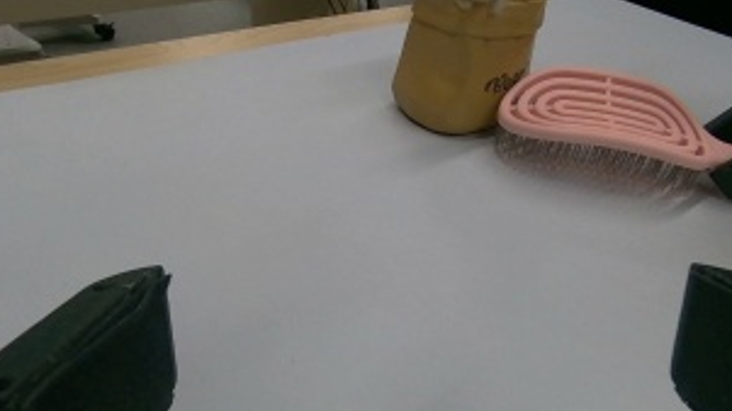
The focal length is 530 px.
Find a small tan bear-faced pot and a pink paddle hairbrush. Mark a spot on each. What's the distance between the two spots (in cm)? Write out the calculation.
Small tan bear-faced pot: at (465, 57), depth ≈ 29.2 cm
Pink paddle hairbrush: at (597, 125), depth ≈ 28.4 cm
Gap across the image ≈ 8.0 cm
Depth gap = 29.2 - 28.4 = 0.8 cm
Total distance = √(gap across the image² + depth gap²) = √(8.0² + 0.8²) = 8.0 cm
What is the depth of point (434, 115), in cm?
31.5
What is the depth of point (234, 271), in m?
0.220
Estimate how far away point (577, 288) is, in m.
0.232
